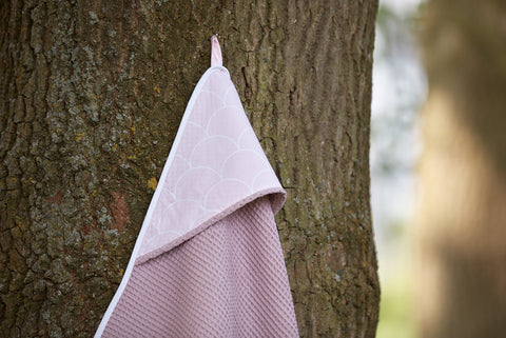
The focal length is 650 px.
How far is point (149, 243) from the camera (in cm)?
85.0
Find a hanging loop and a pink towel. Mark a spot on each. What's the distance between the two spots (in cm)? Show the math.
Hanging loop: pixel (215, 53), depth ≈ 89.4 cm
Pink towel: pixel (209, 233), depth ≈ 85.0 cm
Offset in the image plane ≈ 24.4 cm
Depth offset = 89.4 − 85.0 = 4.4 cm
Distance = √(offset in the image plane² + depth offset²) = √(24.4² + 4.4²) = 24.8 cm
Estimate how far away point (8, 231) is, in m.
0.84
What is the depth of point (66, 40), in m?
0.87
